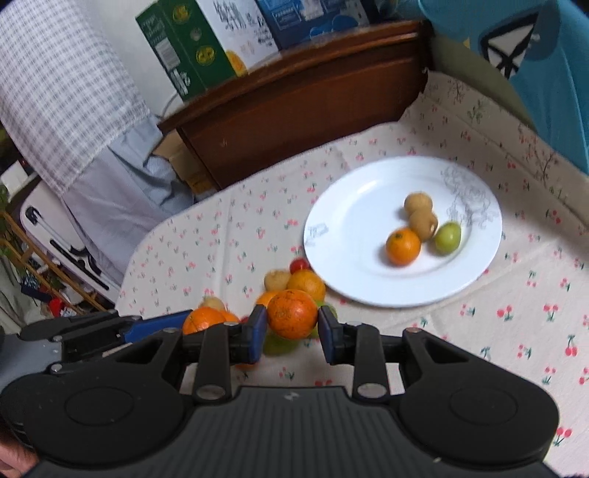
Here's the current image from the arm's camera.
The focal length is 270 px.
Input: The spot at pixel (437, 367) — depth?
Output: 6.1 cm.
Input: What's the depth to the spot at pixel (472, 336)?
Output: 16.1 cm.
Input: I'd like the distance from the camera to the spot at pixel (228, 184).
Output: 52.8 cm.
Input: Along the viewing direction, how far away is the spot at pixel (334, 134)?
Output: 43.9 cm.
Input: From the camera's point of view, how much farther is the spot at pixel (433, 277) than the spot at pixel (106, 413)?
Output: 16.0 cm.
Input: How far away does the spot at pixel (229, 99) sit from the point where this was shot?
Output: 38.4 cm.
